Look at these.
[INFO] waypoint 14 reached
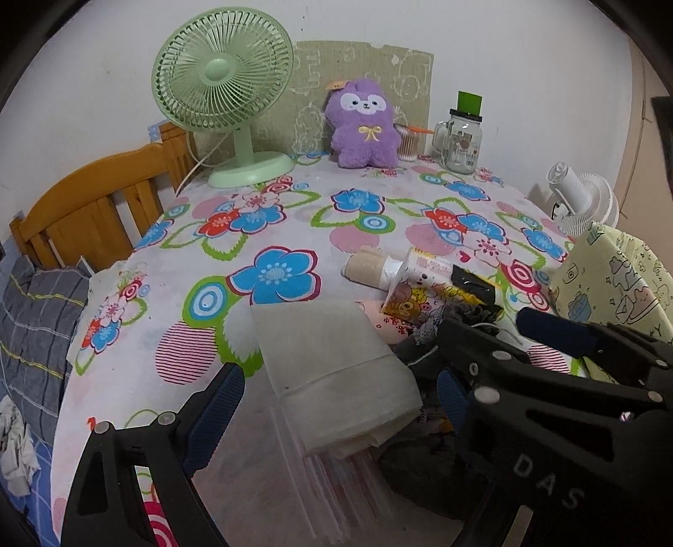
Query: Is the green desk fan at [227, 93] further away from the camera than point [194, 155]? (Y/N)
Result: N
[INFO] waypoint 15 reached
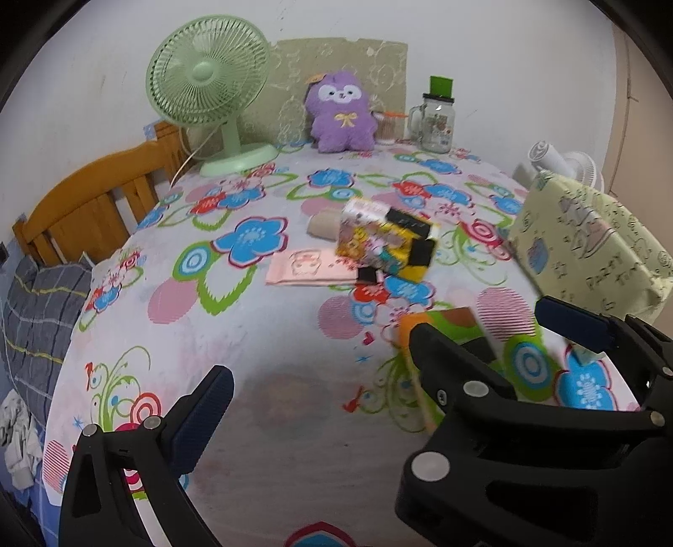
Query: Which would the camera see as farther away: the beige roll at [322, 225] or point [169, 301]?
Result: the beige roll at [322, 225]
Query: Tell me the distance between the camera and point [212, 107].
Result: 30.2 cm
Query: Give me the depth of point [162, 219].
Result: 31.5 cm
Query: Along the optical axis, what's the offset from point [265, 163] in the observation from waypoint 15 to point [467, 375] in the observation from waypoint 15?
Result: -38.1 cm
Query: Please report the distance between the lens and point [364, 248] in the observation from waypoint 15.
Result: 19.5 cm
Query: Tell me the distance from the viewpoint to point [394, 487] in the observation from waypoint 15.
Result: 10.4 cm
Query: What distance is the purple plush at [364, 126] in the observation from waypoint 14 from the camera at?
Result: 40.5 cm
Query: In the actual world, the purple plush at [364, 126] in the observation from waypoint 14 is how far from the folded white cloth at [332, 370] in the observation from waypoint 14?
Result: 45.0 cm
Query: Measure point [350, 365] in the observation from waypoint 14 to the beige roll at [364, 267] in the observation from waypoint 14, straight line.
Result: 10.7 cm
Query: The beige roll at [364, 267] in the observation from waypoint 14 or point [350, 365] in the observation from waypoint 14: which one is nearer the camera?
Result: point [350, 365] in the observation from waypoint 14
